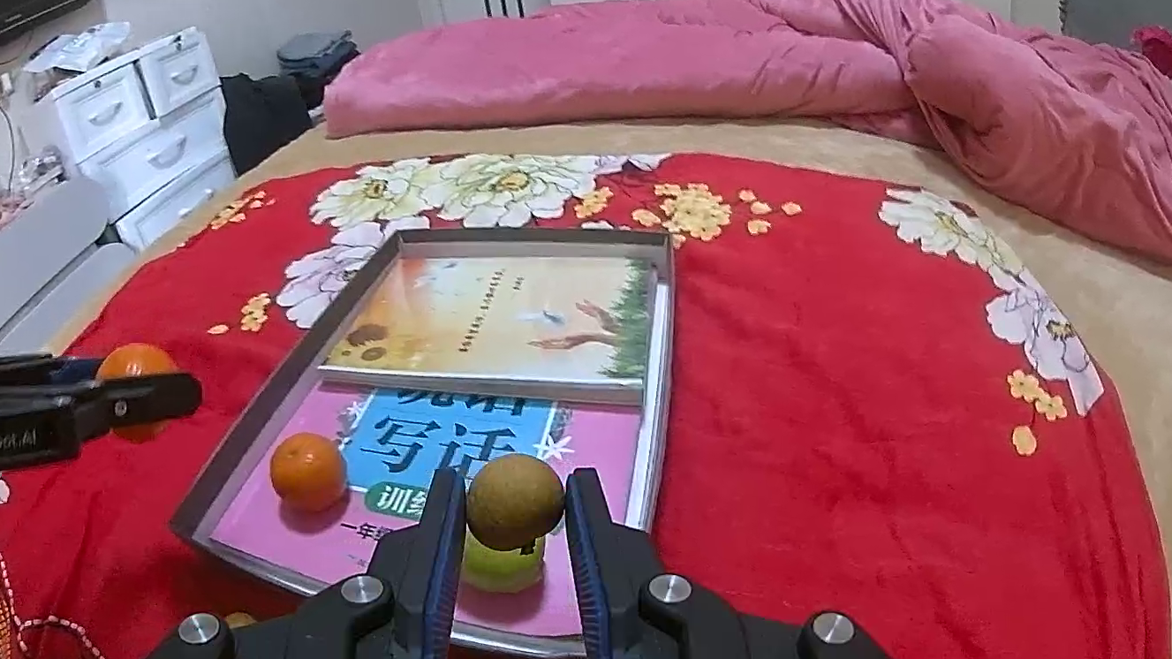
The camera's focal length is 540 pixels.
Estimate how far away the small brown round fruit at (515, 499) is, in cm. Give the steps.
Actual size ~ 2.2 cm
Edge pixels: (515, 453), (515, 549)
Size in pixels = 549 - 453 = 96 px
Distance = focal length * actual size / size in pixels = 540 * 2.2 / 96 = 12.4 cm
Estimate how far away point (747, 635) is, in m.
0.070
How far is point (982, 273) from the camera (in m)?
0.294
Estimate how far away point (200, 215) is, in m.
0.683
